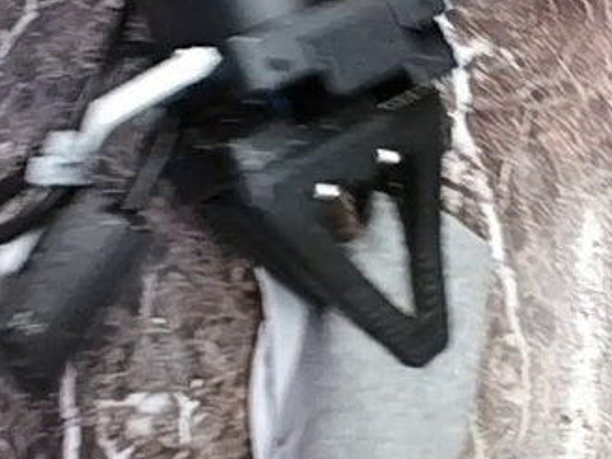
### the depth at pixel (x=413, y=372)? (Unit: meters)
0.183

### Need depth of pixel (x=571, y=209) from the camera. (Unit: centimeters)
24.0

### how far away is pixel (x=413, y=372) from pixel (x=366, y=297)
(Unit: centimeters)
2.7

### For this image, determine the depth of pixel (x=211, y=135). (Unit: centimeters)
16.4

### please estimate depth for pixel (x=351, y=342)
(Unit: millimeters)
182

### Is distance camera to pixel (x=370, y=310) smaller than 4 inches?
no

